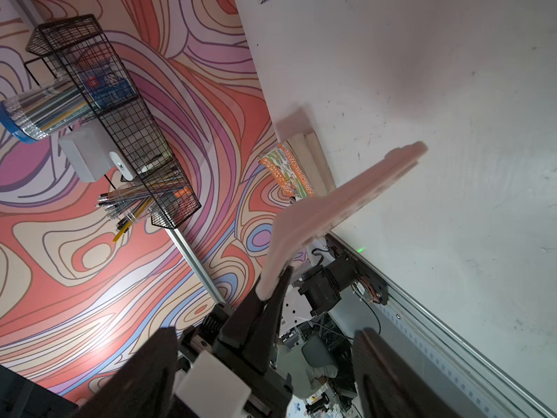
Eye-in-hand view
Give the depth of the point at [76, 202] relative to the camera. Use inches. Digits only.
21.6

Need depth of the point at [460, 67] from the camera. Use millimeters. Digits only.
203

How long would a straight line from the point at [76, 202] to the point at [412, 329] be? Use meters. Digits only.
0.797

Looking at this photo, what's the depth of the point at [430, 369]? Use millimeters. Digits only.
486

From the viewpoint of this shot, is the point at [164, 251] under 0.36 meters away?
No

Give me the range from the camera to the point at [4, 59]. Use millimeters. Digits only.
421

